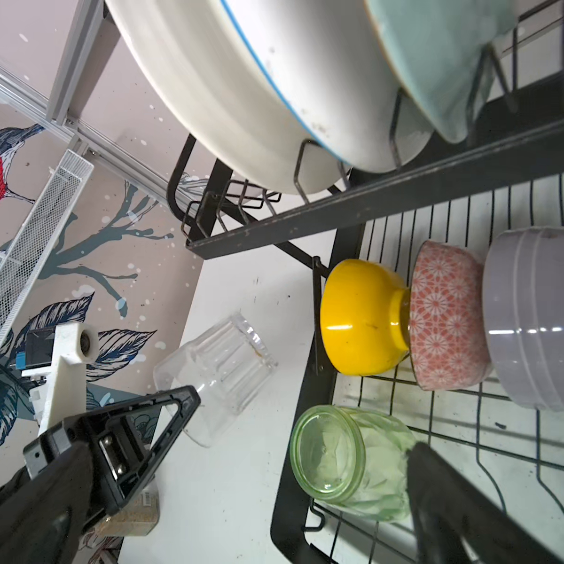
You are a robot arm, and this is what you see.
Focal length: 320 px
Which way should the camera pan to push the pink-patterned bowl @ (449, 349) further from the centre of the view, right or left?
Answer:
left
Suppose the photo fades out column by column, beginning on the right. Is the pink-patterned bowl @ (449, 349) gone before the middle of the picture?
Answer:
yes
